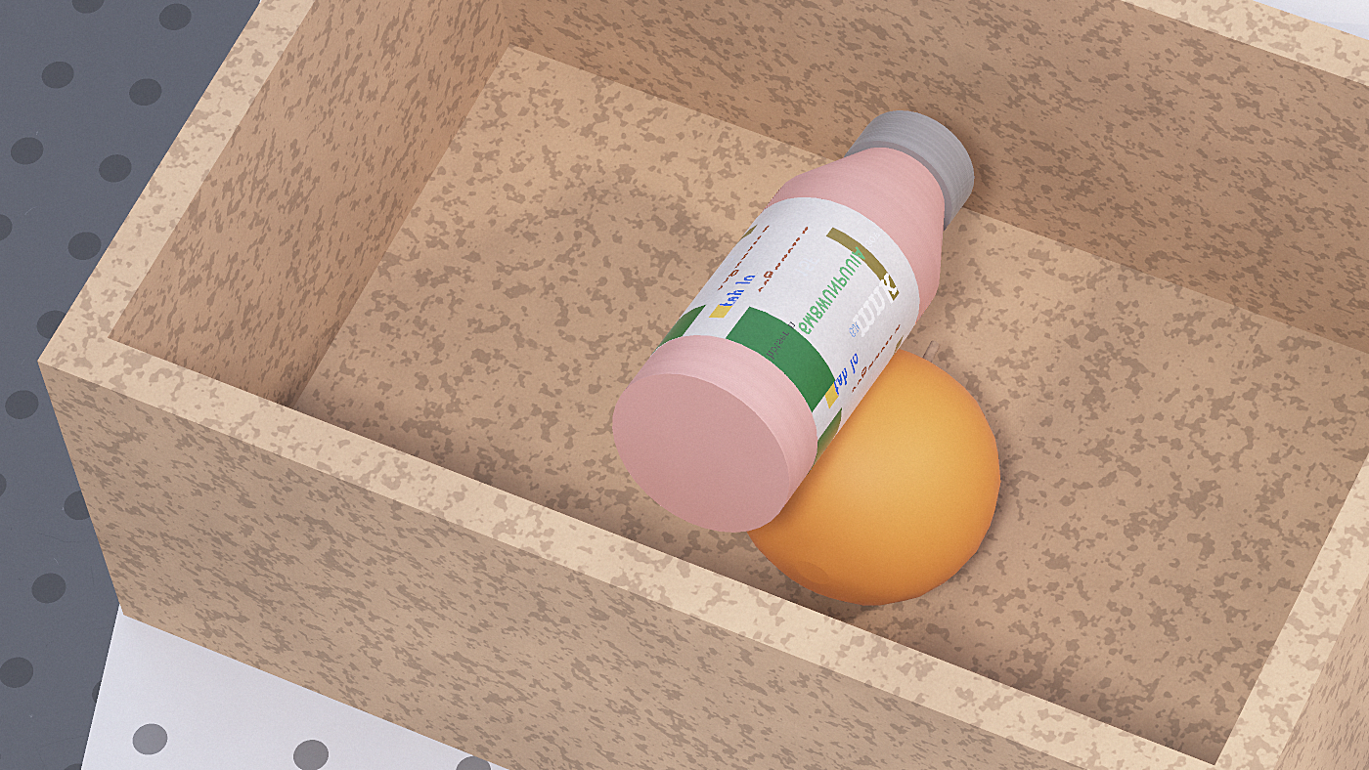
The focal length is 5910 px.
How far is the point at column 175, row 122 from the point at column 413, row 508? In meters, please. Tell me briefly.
1.33 meters or so.

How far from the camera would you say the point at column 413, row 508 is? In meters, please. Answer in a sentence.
It's roughly 1.33 meters from the lens.

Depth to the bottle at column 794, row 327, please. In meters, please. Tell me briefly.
Roughly 1.35 meters.

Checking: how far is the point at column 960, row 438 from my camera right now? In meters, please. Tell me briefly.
1.40 meters from the camera.

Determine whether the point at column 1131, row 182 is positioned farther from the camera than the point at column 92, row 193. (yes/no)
No

